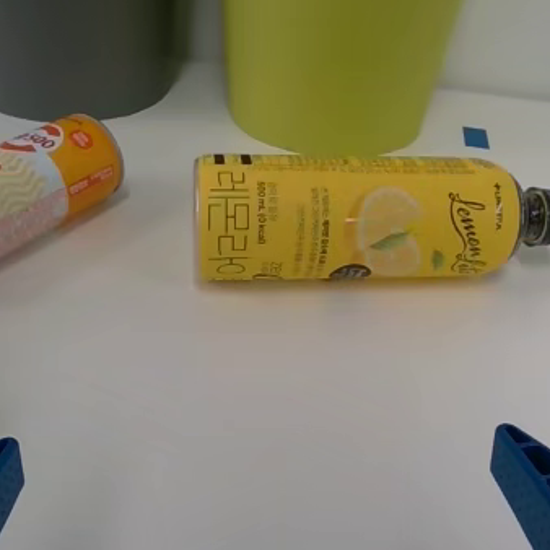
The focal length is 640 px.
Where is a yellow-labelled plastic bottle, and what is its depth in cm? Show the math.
Position in the image: (243, 218)
Edge pixels: (388, 158), (388, 277)
Span in the image = 277 − 158 = 119 px
Real span ≈ 6.0 cm
Depth = focal length × real span ÷ span in the image = 640 × 6.0 ÷ 119 = 32.3 cm
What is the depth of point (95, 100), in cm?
48.2
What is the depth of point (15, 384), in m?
0.273
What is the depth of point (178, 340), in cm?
30.0
